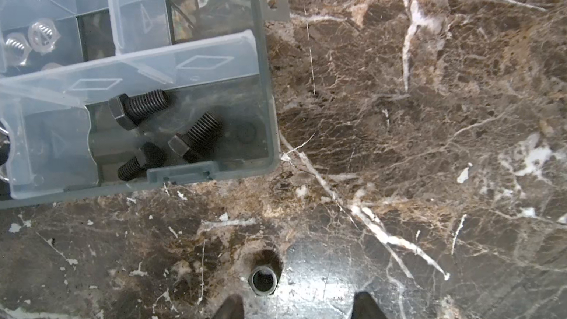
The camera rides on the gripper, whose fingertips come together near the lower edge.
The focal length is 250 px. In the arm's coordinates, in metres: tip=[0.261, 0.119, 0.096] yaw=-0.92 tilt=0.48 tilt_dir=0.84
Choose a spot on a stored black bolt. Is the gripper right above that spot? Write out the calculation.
Stored black bolt: pixel (130, 109)
Where the gripper would land: (310, 240)
Offset right in the image ≈ -0.125 m
Offset up in the image ≈ 0.087 m
Image right, in the arm's axes = (cos(yaw), sin(yaw)) = (cos(-0.92), sin(-0.92)) = (0.606, -0.796)
Image up, in the arm's axes = (-sin(yaw), cos(yaw)) = (0.796, 0.606)
Move = offset right × image right + offset up × image up = -0.125 × (0.606, -0.796) + 0.087 × (0.796, 0.606) = (-0.006, 0.152) m
Target = tip + move = (0.261, 0.119) + (-0.006, 0.152) = (0.255, 0.271) m
Length of the move = √((-0.006)² + 0.152²) = 0.152 m
Lined up (within 0.02 m)? 0.152 ≥ 0.02, so no
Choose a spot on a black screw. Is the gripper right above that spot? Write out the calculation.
Black screw: pixel (192, 145)
Where the gripper would land: (310, 240)
Offset right in the image ≈ -0.080 m
Offset up in the image ≈ 0.065 m
Image right, in the arm's axes = (cos(yaw), sin(yaw)) = (cos(-0.92), sin(-0.92)) = (0.606, -0.796)
Image up, in the arm's axes = (-sin(yaw), cos(yaw)) = (0.796, 0.606)
Move = offset right × image right + offset up × image up = -0.080 × (0.606, -0.796) + 0.065 × (0.796, 0.606) = (0.003, 0.103) m
Target = tip + move = (0.261, 0.119) + (0.003, 0.103) = (0.264, 0.222) m
Length of the move = √(0.003² + 0.103²) = 0.103 m
Lined up (within 0.02 m)? 0.103 ≥ 0.02, so no
